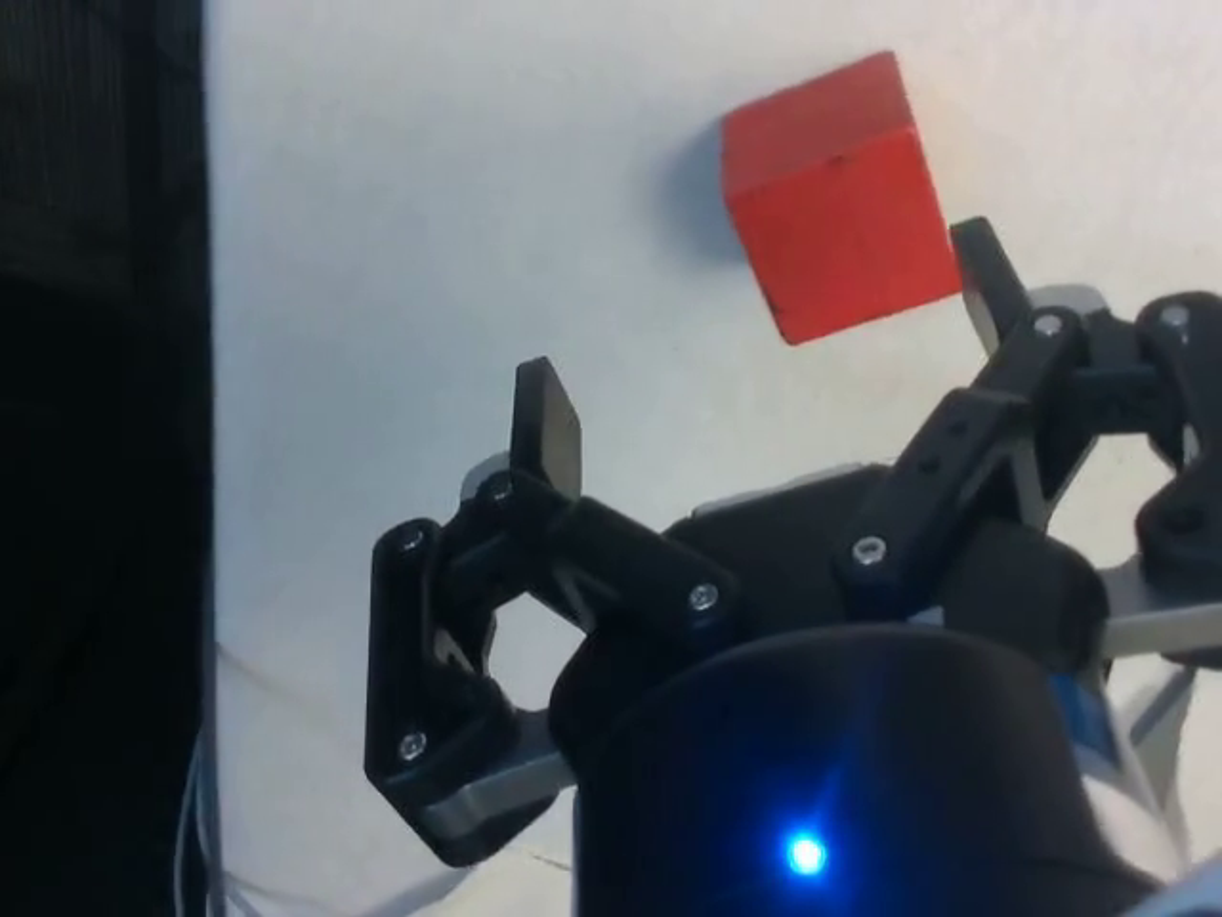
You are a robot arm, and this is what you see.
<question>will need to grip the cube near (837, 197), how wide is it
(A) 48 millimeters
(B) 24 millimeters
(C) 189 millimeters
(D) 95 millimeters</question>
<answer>A</answer>
